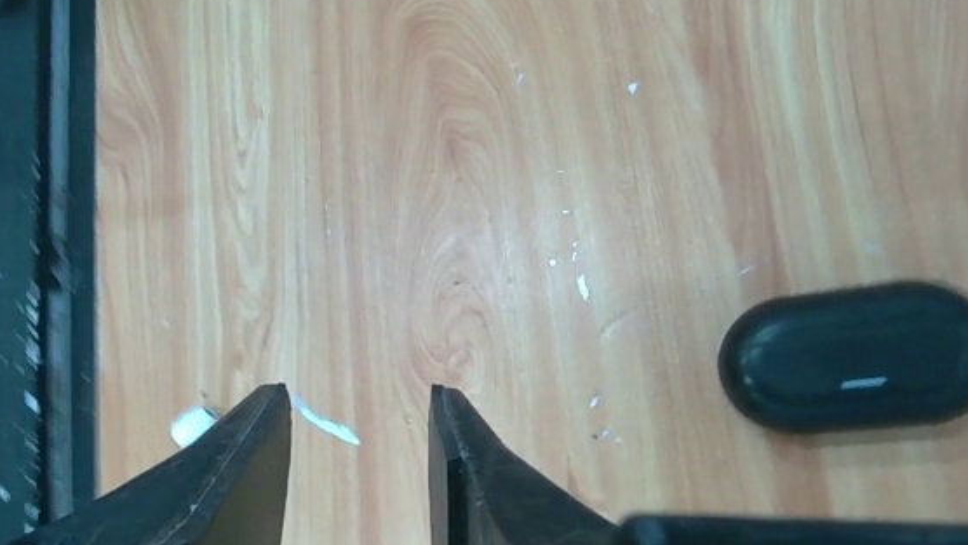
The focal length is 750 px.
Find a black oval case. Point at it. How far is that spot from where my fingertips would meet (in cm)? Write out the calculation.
Where the fingertips would meet: at (349, 408), depth ≈ 14.9 cm
Black oval case: at (860, 357), depth ≈ 19.6 cm
Forward = object depth − fingertip depth = 19.6 − 14.9 = 4.7 cm
Right of the fingertips ≈ 13.3 cm
Down from the fingertips ≈ -0.7 cm
Total distance = √(forward² + right² + down²) = √(4.7² + 13.3² + (-0.7)²) = 14.1 cm
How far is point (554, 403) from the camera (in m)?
0.249
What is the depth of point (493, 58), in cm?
27.6
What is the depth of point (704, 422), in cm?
23.0
